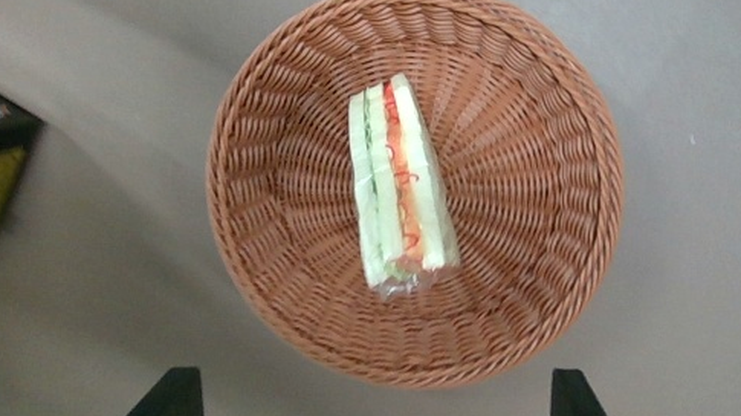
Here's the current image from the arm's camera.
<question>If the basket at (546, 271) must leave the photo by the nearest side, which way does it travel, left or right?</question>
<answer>Right.</answer>
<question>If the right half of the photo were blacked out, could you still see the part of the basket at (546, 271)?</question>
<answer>No.</answer>
